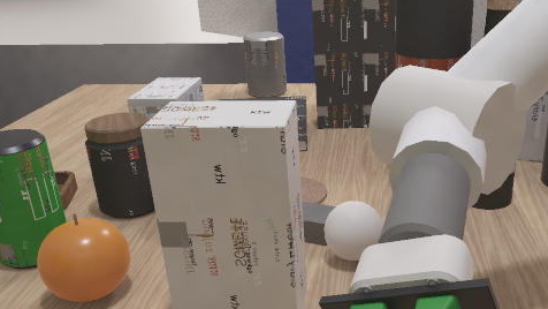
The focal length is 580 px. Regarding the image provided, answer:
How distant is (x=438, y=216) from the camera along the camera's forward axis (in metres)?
0.293

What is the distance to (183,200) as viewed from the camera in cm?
42.7

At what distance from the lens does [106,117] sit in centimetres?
67.5

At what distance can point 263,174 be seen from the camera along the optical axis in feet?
1.341

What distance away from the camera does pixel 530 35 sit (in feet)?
1.233

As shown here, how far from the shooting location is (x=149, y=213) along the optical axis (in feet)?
2.218

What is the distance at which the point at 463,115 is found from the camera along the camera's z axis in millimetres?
361
